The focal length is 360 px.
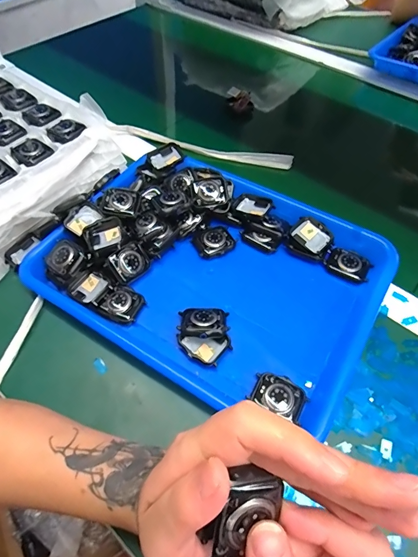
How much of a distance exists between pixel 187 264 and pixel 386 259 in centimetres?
21.0

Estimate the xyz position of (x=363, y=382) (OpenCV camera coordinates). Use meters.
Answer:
(0.140, 0.094, 0.324)

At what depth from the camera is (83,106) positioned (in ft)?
1.652

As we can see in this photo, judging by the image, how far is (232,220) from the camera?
16.83 inches

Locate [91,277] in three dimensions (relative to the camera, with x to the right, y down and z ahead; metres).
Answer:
(-0.125, -0.001, 0.379)

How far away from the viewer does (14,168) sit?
399 mm

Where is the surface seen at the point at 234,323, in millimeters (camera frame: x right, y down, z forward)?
(26, 45, 358)

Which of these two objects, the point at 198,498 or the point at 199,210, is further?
the point at 199,210

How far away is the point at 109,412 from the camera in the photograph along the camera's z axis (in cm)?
31.8

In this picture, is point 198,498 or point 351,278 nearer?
point 198,498

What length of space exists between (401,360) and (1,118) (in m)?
0.533

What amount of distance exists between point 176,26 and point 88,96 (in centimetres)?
53.4

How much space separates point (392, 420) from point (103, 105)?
3.038 ft

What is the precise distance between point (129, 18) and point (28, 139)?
604mm

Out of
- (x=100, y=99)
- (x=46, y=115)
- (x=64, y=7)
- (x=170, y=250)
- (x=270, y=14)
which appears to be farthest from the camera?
(x=64, y=7)

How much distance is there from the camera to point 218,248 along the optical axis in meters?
0.399

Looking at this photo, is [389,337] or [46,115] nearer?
[389,337]

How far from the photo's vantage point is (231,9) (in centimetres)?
76.1

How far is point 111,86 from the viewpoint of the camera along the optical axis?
2.929 feet

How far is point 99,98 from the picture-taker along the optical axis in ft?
2.921

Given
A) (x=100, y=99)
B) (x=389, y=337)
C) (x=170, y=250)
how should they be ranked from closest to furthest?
1. (x=389, y=337)
2. (x=170, y=250)
3. (x=100, y=99)

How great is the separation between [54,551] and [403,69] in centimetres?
117.6

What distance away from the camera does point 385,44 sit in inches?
25.50
